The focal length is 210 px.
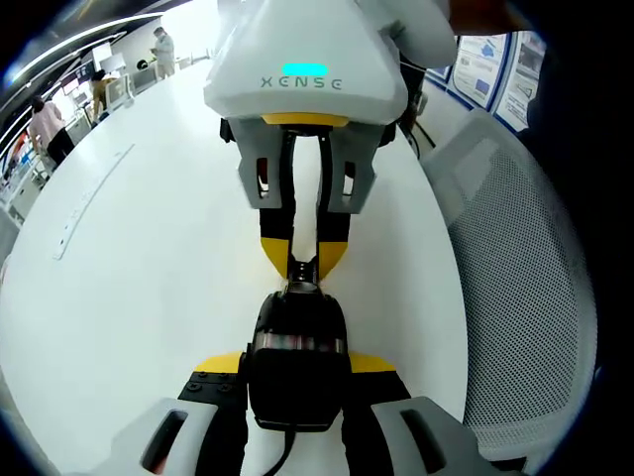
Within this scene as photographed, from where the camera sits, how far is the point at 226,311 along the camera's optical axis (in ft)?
0.546

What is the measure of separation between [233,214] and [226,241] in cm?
3.5

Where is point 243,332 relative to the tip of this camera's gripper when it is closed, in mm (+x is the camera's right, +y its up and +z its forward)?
(-55, -9, 44)

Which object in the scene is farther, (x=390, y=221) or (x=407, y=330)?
(x=390, y=221)

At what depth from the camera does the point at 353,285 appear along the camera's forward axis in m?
0.186

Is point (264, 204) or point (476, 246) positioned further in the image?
point (476, 246)

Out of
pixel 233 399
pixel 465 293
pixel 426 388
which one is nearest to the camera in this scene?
pixel 233 399

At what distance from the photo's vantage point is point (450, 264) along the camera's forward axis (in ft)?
0.664

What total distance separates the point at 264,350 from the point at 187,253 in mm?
161

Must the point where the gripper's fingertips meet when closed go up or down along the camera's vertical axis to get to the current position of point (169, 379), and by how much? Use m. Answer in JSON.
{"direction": "down", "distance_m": 0.053}

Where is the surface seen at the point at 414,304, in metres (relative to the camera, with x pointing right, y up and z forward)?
(0.105, -0.051, 0.178)

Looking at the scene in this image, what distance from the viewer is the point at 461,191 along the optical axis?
24.9 centimetres

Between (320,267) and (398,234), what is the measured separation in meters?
0.110

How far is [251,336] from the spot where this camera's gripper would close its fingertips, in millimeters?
65

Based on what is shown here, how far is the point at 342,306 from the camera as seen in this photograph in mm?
175

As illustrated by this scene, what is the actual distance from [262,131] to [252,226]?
118 millimetres

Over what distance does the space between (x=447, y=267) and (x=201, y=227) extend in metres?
0.279

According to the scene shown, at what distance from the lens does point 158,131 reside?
0.335 metres

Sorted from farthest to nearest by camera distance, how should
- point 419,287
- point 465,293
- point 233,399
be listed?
point 465,293 > point 419,287 > point 233,399

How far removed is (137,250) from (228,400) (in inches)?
8.63

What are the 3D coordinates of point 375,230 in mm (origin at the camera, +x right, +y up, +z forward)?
(76, 23, 217)

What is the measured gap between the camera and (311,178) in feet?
0.825

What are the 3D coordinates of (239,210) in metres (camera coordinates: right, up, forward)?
(-0.073, 0.045, 0.221)

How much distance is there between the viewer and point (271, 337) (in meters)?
0.078

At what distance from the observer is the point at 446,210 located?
26.9cm

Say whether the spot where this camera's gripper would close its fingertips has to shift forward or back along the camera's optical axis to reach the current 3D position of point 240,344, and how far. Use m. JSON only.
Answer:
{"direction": "forward", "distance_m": 0.038}

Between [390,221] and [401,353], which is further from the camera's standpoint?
[390,221]
